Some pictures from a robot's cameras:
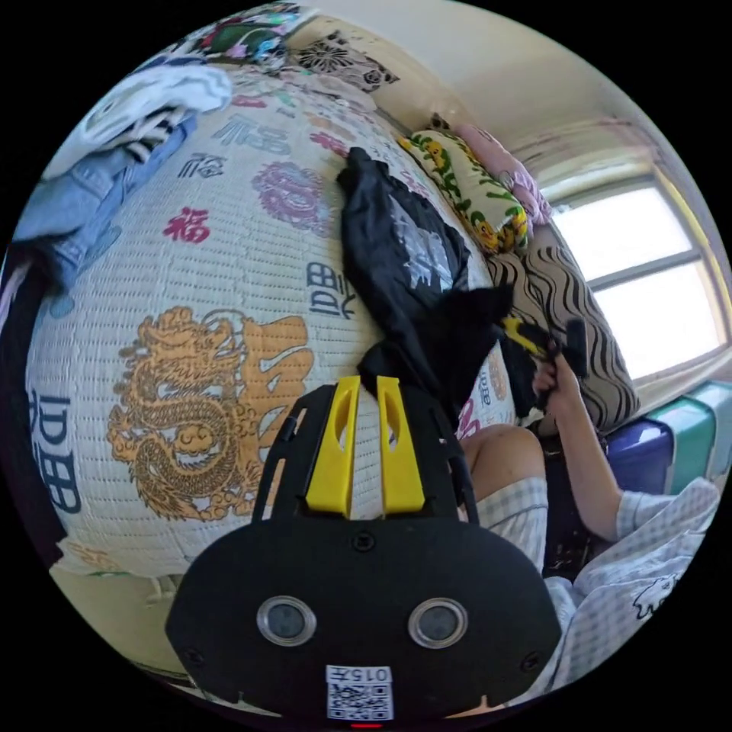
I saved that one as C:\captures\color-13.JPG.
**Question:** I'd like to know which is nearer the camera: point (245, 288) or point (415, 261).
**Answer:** point (245, 288)

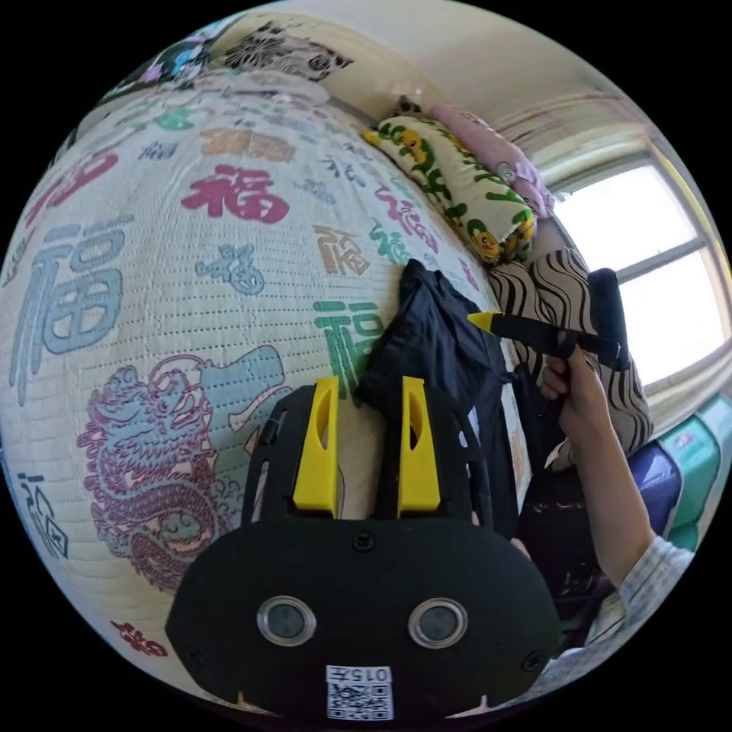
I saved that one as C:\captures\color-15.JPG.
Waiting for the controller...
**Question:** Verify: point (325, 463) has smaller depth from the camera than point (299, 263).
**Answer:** yes

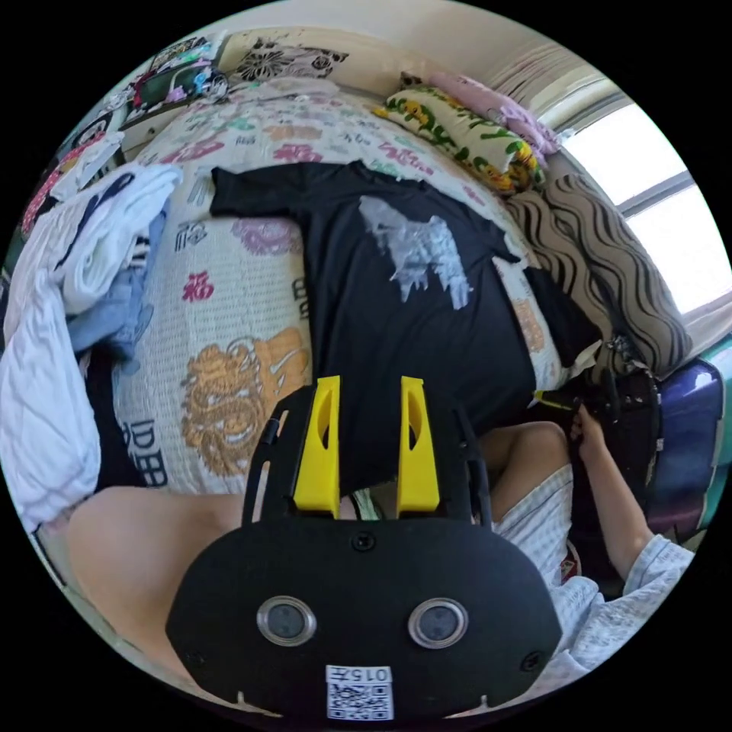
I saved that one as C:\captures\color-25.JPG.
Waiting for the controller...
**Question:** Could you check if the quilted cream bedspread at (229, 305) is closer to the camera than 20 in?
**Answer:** yes

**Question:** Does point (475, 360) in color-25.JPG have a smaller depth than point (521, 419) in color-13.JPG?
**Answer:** yes

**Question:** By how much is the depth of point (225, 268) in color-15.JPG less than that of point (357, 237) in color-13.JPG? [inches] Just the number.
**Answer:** 4.6

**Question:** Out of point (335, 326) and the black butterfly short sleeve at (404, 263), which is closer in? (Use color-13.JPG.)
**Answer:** point (335, 326)

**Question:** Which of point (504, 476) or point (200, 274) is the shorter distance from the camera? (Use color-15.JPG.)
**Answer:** point (200, 274)

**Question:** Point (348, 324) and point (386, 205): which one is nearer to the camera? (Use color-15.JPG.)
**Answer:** point (348, 324)

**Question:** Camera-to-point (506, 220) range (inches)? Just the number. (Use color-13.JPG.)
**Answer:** 30.4

